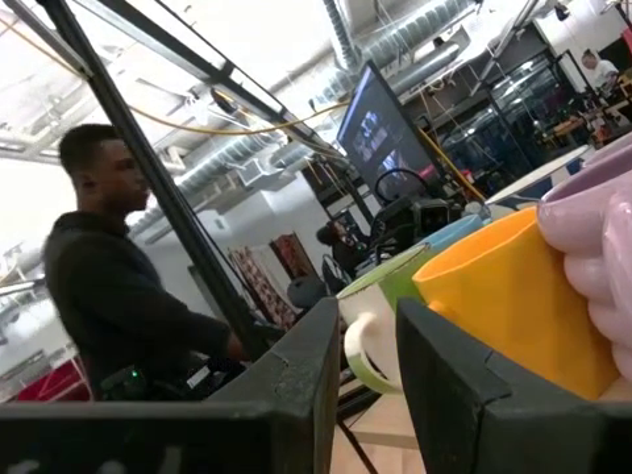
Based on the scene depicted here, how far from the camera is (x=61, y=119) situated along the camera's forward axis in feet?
11.776

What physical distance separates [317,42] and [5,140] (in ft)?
9.634

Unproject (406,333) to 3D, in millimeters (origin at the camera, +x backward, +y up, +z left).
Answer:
(-98, -22, -21)

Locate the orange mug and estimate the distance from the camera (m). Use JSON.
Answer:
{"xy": [507, 303], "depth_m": 0.215}

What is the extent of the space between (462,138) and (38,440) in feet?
18.761

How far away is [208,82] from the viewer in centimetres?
277.3

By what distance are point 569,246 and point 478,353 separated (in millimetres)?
135

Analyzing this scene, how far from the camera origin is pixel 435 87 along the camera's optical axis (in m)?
5.356

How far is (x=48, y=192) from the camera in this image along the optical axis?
4.297 m

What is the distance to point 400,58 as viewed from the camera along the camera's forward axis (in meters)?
5.126

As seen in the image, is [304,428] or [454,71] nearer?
[304,428]

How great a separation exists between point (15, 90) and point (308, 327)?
12.923ft

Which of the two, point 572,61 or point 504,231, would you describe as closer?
point 504,231

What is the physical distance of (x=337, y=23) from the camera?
4.161 m

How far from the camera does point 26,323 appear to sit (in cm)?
519.4

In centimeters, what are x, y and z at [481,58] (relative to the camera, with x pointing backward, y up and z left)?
(-525.9, 223.1, -207.0)

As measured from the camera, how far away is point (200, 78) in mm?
2700

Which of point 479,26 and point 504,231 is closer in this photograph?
point 504,231
